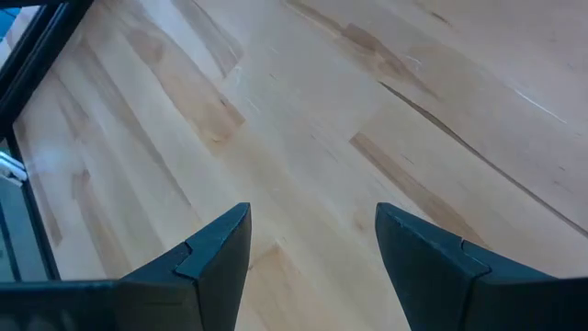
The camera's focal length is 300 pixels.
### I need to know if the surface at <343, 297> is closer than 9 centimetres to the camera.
nope

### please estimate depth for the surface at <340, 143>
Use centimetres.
about 21.0 centimetres

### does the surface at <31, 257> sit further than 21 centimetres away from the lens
yep

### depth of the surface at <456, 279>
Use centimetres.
about 6.4 centimetres

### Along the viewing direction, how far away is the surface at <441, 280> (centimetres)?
about 7.0 centimetres

